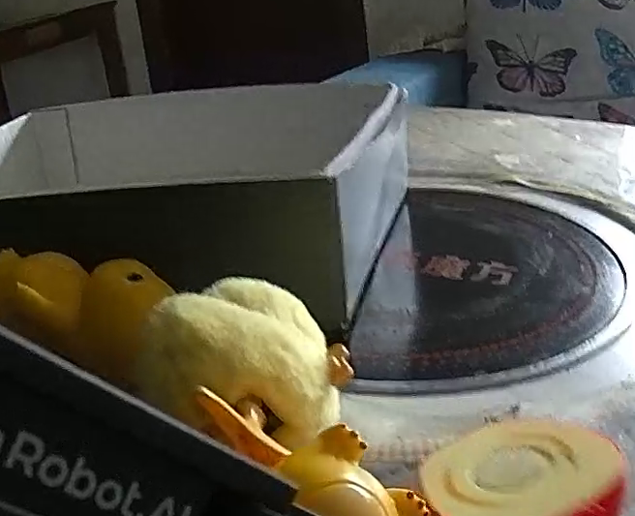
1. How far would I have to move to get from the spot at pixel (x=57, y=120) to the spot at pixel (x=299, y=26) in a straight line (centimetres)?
Approximately 207.7 cm.
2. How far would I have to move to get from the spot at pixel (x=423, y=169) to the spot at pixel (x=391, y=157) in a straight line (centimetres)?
Approximately 12.1 cm.
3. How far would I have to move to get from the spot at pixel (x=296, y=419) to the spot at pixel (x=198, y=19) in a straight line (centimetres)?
Approximately 265.0 cm.
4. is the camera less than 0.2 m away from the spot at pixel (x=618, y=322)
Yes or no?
no
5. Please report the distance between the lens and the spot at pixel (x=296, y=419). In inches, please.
Maybe 7.8 in.
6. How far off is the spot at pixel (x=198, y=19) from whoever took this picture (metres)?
2.627 m or so.
